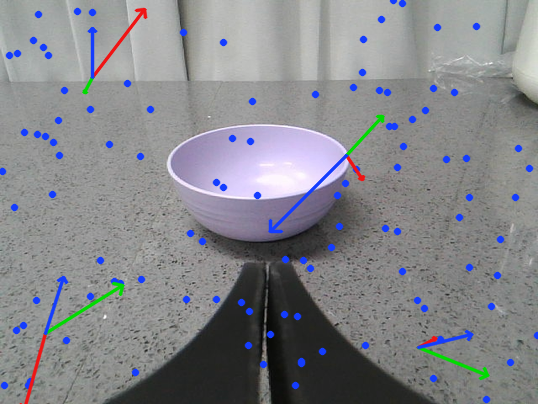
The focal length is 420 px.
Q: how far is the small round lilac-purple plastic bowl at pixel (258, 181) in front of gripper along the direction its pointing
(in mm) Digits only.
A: 243
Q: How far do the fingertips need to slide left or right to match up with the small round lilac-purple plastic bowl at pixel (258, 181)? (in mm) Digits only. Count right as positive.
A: -5
